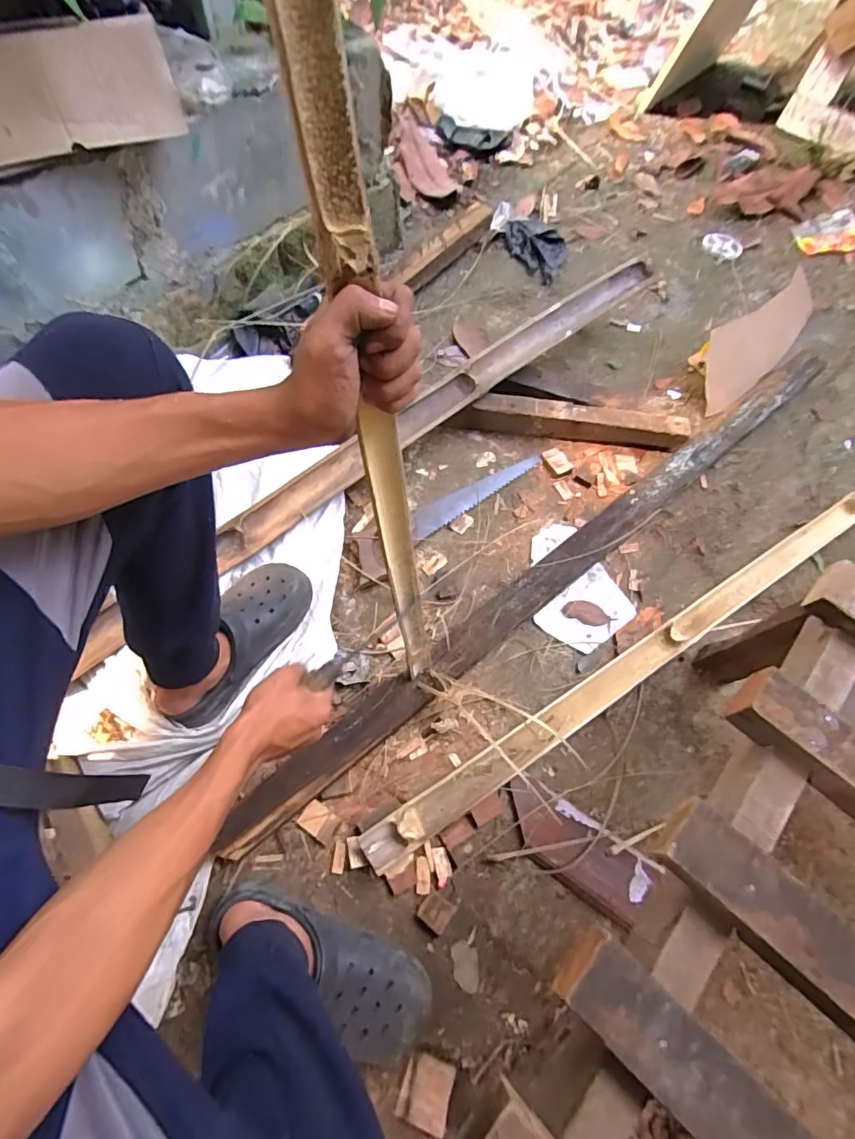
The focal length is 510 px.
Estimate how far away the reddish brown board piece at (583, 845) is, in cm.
68.1
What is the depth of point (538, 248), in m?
1.218
